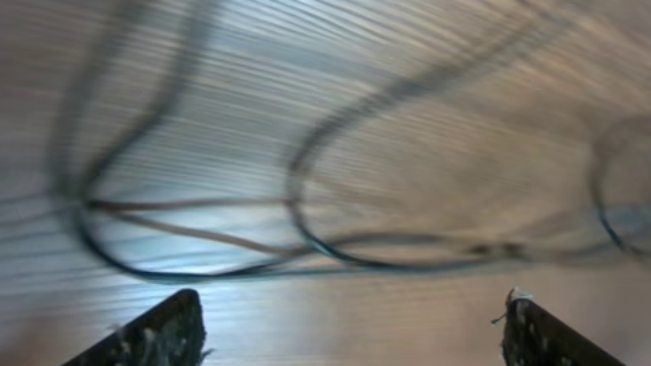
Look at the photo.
Question: What depth would a depth sensor at the camera report for the point at (352,179)?
Answer: Looks like 10.9 inches.

Question: How far does the camera sit from the point at (30,217)?
Answer: Depth: 9.2 inches.

Question: From the camera's point of view, which is nearer: the point at (59,3) or the point at (530,232)?
Answer: The closer one is the point at (59,3).

Question: Depth reading at the point at (136,202)?
Answer: Roughly 9.7 inches from the viewpoint.

Question: what is distance of the point at (223,197) to the camera
Answer: It's roughly 10.2 inches from the lens.

Question: Less than 26 inches between the lens and the point at (582,224)? Answer yes or no.
Answer: Yes

